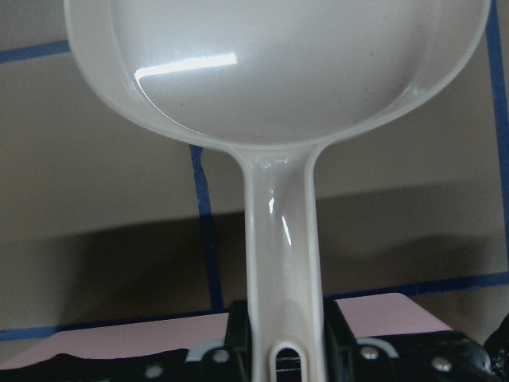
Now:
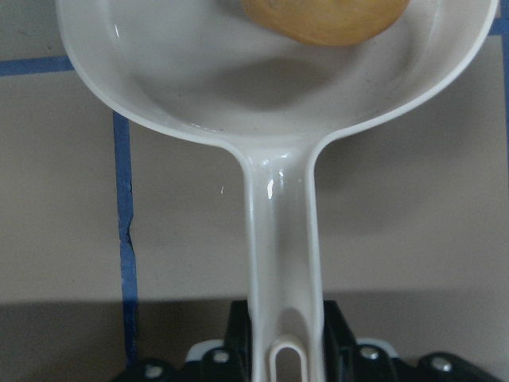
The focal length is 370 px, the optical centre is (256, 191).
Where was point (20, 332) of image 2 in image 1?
[116, 249]
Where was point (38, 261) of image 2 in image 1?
[128, 191]
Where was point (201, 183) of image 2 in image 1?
hidden
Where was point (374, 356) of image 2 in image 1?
on the gripper
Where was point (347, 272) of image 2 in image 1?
[376, 179]
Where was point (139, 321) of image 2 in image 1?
[213, 231]
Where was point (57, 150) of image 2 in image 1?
hidden
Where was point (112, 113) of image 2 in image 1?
hidden
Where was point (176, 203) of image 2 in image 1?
hidden
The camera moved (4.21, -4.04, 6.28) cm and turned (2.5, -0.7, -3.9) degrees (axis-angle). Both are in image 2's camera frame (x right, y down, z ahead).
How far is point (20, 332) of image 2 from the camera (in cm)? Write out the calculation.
Match in image 1: (116, 249)
Lens distortion: small
Without the rotation = (116, 249) rotated by (-2.5, 0.7, 3.9) degrees = (116, 256)
Parallax in x = 116 - 20 = 96 px
Pixels from centre = 116 - 256 = -140 px
Depth = (focal length * move right - pixels from centre * move ahead) / parallax = (370 * 4.21 - (-140) * 6.28) / 96 = (1557.7 - (-879.2)) / 96 = 2436.9 / 96 = 25.4 cm
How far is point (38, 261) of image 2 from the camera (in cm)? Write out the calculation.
Match in image 1: (128, 191)
Lens distortion: small
Without the rotation = (128, 191) rotated by (-2.5, 0.7, 3.9) degrees = (133, 199)
Parallax in x = 133 - 38 = 95 px
Pixels from centre = 133 - 256 = -123 px
Depth = (focal length * move right - pixels from centre * move ahead) / parallax = (370 * 4.21 - (-123) * 6.28) / 95 = (1557.7 - (-772.44)) / 95 = 2330.14 / 95 = 24.5 cm
